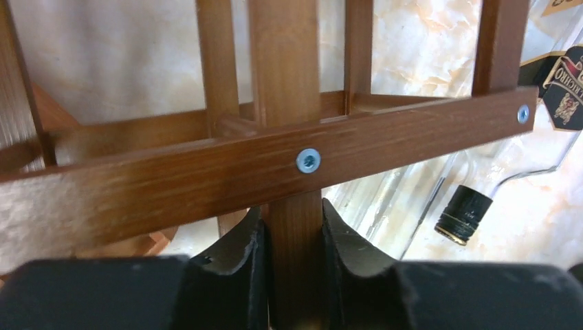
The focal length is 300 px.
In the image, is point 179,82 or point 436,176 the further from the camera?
point 436,176

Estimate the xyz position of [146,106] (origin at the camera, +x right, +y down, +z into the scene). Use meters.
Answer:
(-0.116, -0.045, 0.227)

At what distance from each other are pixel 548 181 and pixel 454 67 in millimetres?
172

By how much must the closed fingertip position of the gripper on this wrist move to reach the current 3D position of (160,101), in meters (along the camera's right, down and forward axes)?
(-0.105, -0.069, 0.080)

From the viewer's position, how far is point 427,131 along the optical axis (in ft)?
0.357

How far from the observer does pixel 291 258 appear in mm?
100

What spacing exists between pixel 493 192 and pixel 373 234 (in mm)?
136

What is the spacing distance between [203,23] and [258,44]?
10.4 centimetres

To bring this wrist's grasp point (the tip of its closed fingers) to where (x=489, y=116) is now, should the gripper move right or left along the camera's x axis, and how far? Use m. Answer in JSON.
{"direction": "right", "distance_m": 0.079}

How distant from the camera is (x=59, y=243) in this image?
0.072m

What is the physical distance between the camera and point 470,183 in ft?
0.973

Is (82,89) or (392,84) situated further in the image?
(392,84)

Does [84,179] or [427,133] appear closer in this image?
[84,179]

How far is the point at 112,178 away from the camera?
0.073 metres

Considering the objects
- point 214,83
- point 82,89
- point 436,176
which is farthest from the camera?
point 436,176

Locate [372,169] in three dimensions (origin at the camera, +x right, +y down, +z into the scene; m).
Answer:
(0.026, 0.001, 0.101)

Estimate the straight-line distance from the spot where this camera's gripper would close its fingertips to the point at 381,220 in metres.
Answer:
0.161

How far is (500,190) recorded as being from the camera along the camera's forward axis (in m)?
0.305

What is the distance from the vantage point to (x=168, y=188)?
0.079 m

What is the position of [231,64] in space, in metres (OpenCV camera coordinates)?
(-0.039, -0.060, 0.178)

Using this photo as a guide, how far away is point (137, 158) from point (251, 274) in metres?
0.041

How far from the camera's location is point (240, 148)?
0.275 feet

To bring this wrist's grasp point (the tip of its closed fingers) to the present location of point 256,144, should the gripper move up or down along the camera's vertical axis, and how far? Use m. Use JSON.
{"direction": "up", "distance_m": 0.025}

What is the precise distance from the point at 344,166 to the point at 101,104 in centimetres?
21.0

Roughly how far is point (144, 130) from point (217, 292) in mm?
166

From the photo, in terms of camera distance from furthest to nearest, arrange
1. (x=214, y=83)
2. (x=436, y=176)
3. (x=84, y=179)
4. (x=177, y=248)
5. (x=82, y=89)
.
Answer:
(x=436, y=176) > (x=177, y=248) > (x=82, y=89) > (x=214, y=83) > (x=84, y=179)

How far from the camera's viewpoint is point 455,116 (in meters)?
0.113
